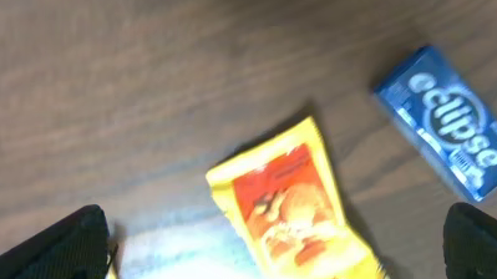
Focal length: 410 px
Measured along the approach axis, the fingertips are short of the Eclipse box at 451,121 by 10.9 centimeters.
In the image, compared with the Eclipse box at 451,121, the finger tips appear lower.
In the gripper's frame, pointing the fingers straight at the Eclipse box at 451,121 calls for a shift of 9.2 centimeters to the right and 2.9 centimeters down.
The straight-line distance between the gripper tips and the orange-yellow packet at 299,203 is 10.9 centimeters.
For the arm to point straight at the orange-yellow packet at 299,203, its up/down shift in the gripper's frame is 6.4 centimeters down.
